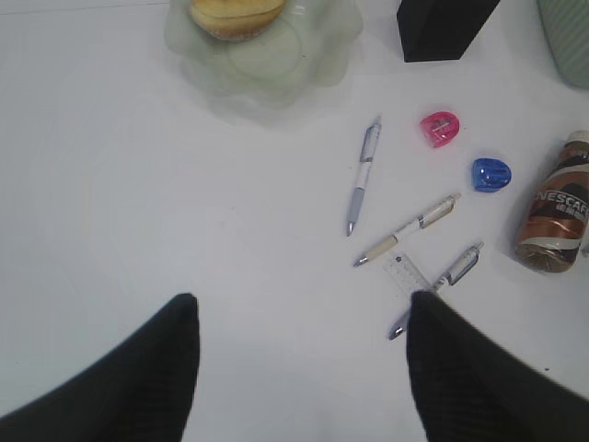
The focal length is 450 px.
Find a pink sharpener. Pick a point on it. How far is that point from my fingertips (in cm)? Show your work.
Where the fingertips would meet: pixel (303, 325), depth ~ 12.0 cm
Pink sharpener: pixel (440, 126), depth ~ 52.1 cm
Ahead = object depth - fingertip depth = 52.1 - 12.0 = 40.1 cm
Right of the fingertips ~ 16.4 cm
Down from the fingertips ~ -12.3 cm
Distance = sqrt(ahead**2 + right**2 + down**2) = sqrt(40.1**2 + 16.4**2 + (-12.3)**2) = 45.0 cm
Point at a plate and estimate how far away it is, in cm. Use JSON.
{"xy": [304, 51], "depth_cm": 55.1}
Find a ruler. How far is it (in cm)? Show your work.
Pixel: (401, 269)
Edges: (396, 282), (416, 268)
Size in the image = sqrt((416 - 396)**2 + (282 - 268)**2) = 24 px
Physical size ~ 2.7 cm
Depth = focal length * physical size / size in the image = 450 * 2.7 / 24 = 50.6 cm
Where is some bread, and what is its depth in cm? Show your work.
Pixel: (234, 20)
Edges: (195, 20), (273, 20)
Size in the image = 273 - 195 = 78 px
Physical size ~ 9.2 cm
Depth = focal length * physical size / size in the image = 450 * 9.2 / 78 = 53.1 cm
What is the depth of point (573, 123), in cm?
55.2
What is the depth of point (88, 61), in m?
0.531
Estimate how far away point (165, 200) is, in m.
0.493
